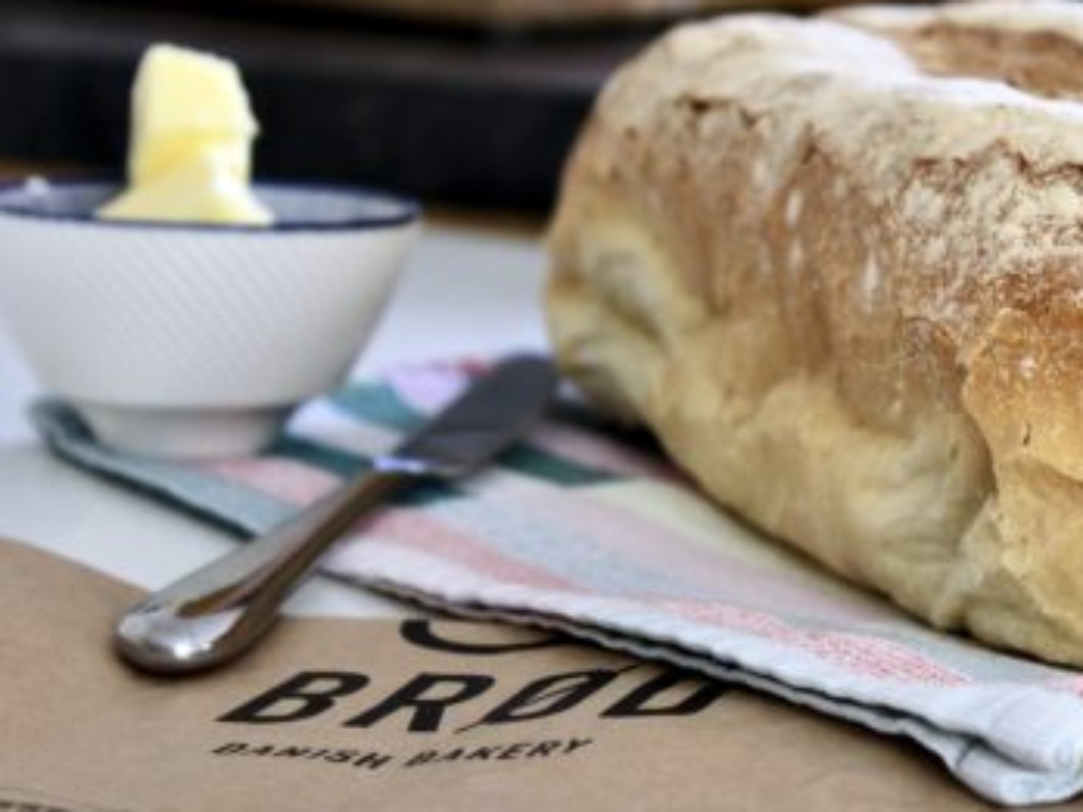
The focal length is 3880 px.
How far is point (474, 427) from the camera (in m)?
1.078
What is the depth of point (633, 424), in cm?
111.3
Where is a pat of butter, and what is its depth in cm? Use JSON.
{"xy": [188, 141], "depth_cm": 104.8}
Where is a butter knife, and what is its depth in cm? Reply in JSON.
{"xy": [309, 533], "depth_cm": 95.4}
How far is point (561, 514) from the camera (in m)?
1.016
